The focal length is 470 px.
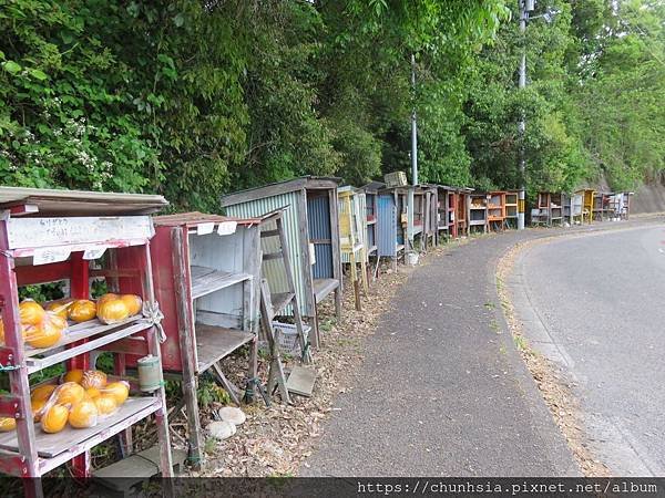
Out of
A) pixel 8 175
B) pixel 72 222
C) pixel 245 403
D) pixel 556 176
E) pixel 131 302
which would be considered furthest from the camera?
pixel 556 176

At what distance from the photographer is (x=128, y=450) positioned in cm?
348

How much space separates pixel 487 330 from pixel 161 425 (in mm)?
5092

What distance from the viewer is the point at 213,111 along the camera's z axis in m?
6.12

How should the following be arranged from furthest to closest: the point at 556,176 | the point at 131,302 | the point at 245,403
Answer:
the point at 556,176 > the point at 245,403 > the point at 131,302

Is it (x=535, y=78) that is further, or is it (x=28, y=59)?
(x=535, y=78)

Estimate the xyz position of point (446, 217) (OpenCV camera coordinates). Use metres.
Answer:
(4.41, -1.23, 18.31)

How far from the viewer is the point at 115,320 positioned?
2824 mm

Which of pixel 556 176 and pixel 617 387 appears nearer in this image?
pixel 617 387

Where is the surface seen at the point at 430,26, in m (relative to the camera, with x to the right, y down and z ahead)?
(1.54, -3.52, 7.43)

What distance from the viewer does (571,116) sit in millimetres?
27875

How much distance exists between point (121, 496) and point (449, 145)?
20.0 meters

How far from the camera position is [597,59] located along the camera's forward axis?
3450 centimetres

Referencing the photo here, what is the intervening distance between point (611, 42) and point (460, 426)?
129 ft

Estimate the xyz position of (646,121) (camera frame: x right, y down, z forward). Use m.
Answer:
(22.36, -9.11, 33.56)

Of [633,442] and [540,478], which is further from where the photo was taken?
[633,442]

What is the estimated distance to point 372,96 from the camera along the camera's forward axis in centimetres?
1301

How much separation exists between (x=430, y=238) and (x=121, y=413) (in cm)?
1537

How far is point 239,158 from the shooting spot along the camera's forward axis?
260 inches

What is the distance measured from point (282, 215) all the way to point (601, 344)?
15.7ft

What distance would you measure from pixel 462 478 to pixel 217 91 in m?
5.03

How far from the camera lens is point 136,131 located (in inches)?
192

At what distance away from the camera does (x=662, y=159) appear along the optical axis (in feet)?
119
